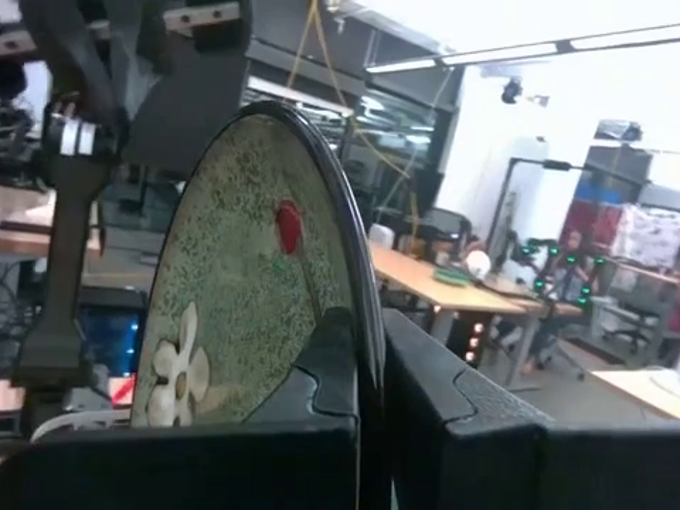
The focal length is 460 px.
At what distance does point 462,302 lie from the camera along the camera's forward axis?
9.078 feet

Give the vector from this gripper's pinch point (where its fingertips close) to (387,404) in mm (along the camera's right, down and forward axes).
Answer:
(-1, 11, -22)

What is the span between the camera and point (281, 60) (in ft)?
16.01

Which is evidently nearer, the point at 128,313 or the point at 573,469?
the point at 573,469

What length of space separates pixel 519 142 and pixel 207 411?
197.90 inches

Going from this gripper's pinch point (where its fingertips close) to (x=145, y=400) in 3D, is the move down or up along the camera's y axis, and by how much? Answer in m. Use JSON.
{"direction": "down", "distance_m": 0.050}

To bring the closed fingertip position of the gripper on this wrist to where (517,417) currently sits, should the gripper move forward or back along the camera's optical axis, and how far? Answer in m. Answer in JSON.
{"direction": "back", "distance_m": 0.050}

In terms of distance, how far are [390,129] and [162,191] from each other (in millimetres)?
2520

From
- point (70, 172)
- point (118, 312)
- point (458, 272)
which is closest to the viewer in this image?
point (70, 172)

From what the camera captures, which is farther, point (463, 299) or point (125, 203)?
point (125, 203)

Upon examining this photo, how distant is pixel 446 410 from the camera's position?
0.06 m

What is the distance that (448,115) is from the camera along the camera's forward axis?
5.07m

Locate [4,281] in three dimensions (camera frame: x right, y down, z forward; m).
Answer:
(-1.291, 0.101, 1.757)

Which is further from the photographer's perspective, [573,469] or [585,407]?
[585,407]

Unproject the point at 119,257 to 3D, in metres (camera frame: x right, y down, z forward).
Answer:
(-1.930, 0.018, 4.021)

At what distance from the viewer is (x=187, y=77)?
4.69m

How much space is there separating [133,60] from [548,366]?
4.35 metres

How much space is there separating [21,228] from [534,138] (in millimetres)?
4448

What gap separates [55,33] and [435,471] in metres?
0.30

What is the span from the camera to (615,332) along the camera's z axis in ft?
15.52

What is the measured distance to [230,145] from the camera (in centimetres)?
16.9

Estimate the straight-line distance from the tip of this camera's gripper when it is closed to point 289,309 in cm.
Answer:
4.1

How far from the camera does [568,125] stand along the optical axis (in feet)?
15.07

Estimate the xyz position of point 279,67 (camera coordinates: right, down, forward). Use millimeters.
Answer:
(-644, -2008, 4901)

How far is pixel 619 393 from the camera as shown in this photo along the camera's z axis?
1.57 metres

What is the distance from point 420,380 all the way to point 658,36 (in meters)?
3.04

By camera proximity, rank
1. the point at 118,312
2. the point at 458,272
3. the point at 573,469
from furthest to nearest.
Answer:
the point at 458,272 → the point at 118,312 → the point at 573,469
